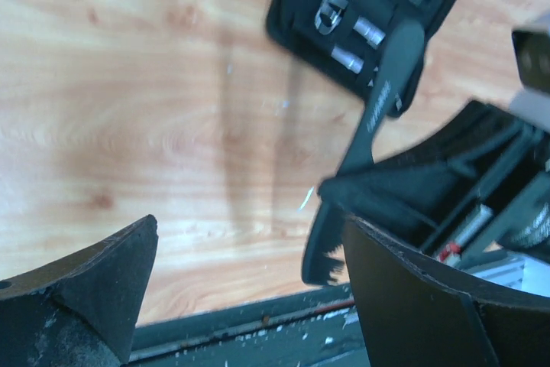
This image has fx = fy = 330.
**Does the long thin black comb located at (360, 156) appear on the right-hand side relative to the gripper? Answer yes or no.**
Yes

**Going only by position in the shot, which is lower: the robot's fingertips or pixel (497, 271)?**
Pixel (497, 271)

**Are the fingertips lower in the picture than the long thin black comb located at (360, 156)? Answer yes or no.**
Yes

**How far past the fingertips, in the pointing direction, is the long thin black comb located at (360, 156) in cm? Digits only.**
7.7

